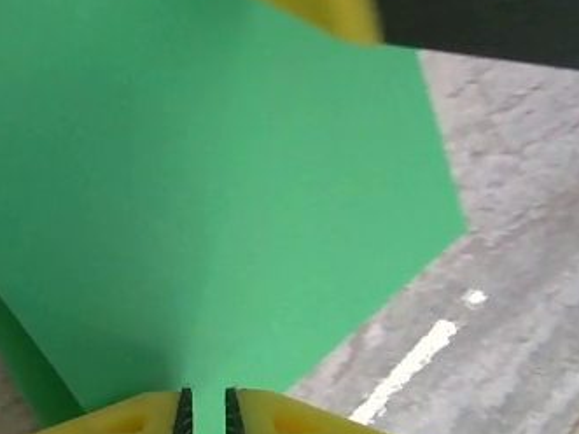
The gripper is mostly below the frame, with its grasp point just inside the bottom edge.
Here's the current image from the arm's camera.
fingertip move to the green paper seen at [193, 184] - left: 0.003 m, up: 0.024 m and forward: 0.026 m
